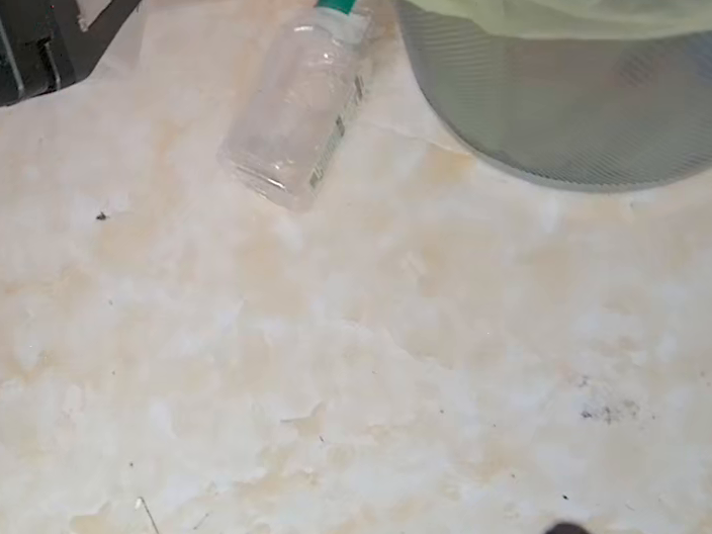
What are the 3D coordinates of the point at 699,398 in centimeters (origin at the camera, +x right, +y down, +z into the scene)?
(16.3, 5.8, 39.7)

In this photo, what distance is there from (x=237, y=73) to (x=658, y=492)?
0.333 meters

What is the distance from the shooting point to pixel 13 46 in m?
0.241

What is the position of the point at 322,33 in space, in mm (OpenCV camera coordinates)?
(-23, -136, 414)

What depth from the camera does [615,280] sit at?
41.2 centimetres

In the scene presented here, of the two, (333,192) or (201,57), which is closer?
(333,192)

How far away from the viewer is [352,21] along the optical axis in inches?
16.33

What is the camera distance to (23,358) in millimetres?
452

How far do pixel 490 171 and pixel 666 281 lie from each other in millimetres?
104

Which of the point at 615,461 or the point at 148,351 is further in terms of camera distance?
the point at 148,351

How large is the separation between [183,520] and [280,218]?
183 mm

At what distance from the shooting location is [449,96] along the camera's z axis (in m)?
0.384

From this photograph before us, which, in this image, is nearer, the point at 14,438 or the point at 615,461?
the point at 615,461

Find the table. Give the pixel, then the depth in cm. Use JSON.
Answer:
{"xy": [417, 388], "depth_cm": 41.5}

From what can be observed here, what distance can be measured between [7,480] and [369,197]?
300 mm

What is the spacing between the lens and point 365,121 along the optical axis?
450 millimetres

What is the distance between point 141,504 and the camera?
0.424m

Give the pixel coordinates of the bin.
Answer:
[627, 105]

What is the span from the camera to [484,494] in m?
0.401
